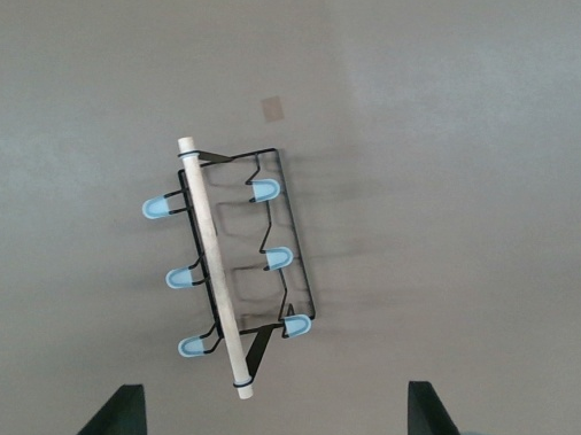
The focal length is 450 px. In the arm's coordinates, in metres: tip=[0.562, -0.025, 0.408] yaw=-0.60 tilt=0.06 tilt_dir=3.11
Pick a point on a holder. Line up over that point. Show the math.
Holder: at (214, 270)
Going straight down, the gripper lands at: (315, 231)
Offset right in the image ≈ -0.087 m
Offset up in the image ≈ -0.009 m
Image right, in the arm's axes = (cos(yaw), sin(yaw)) = (cos(-0.60), sin(-0.60)) = (0.825, -0.565)
Image up, in the arm's axes = (-sin(yaw), cos(yaw)) = (0.565, 0.825)
Move = offset right × image right + offset up × image up = -0.087 × (0.825, -0.565) + (-0.009) × (0.565, 0.825) = (-0.077, 0.042) m
New position = tip + move = (0.562, -0.025) + (-0.077, 0.042) = (0.485, 0.017) m
Length of the move = √((-0.077)² + 0.042²) = 0.088 m
Lined up before moving (within 0.02 m)? 0.088 ≥ 0.02, so no
